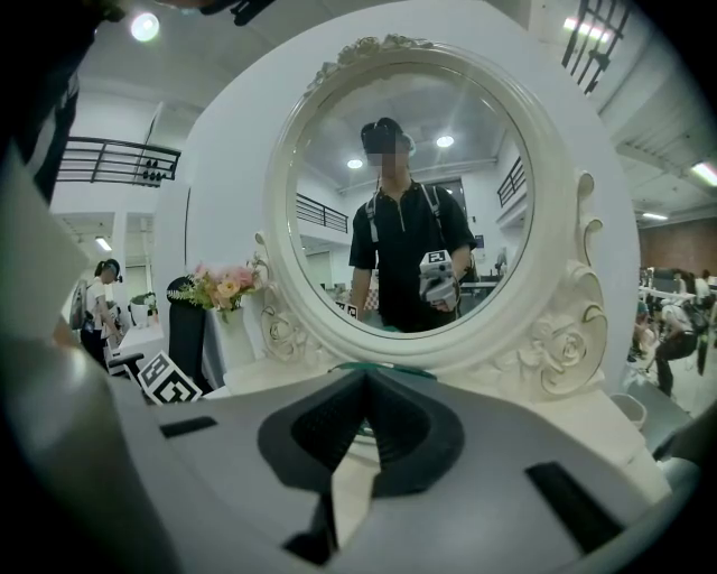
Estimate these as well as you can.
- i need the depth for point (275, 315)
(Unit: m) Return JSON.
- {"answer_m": 0.369}
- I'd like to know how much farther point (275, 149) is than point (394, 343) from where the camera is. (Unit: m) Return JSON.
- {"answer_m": 0.065}
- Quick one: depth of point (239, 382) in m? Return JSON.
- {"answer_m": 0.294}
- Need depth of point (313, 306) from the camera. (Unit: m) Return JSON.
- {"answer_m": 0.305}
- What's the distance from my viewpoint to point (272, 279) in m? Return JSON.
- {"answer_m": 0.351}
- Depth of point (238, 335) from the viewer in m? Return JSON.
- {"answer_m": 0.378}
